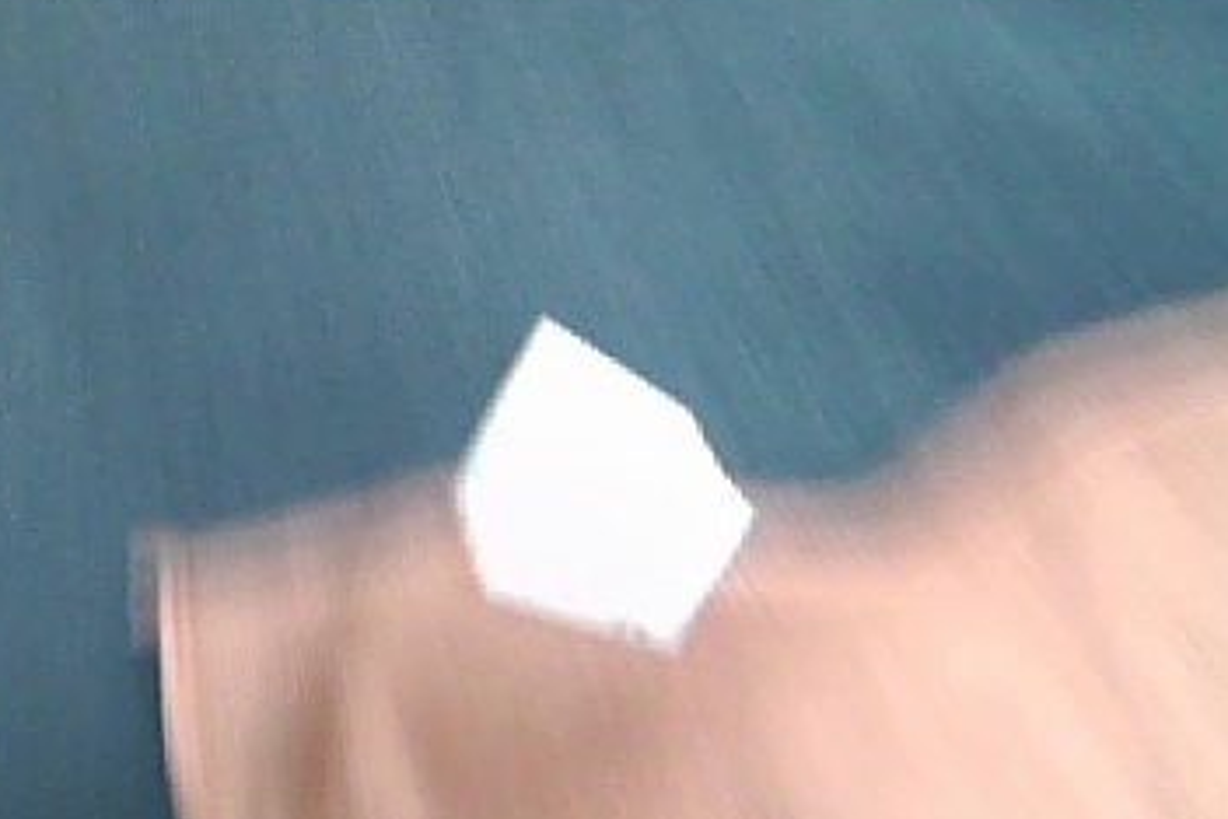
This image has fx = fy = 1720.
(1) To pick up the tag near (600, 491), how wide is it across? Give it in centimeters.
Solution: ~4.4 cm
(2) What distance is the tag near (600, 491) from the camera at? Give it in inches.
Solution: ~10.6 in
